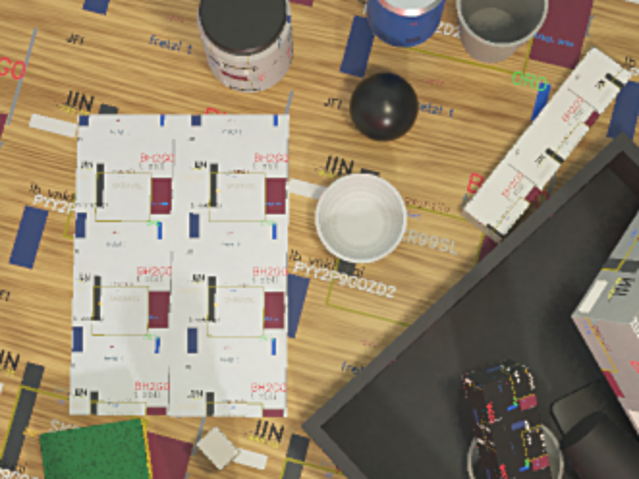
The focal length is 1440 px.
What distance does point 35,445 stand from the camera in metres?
1.376

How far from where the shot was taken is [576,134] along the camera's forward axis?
1.388 meters

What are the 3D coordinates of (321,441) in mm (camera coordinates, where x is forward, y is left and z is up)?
(1302, -2, -182)

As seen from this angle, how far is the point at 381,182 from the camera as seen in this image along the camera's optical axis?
1.386 m

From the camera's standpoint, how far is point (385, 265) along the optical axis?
55.25 inches

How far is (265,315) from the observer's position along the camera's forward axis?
4.579ft

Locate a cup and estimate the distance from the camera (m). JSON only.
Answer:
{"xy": [622, 478], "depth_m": 1.293}

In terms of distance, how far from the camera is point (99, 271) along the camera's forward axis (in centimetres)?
140.3

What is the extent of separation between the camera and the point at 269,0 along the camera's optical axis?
4.287ft

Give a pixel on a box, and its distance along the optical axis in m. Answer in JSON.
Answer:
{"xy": [516, 466], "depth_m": 1.275}

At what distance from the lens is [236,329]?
1.394 metres
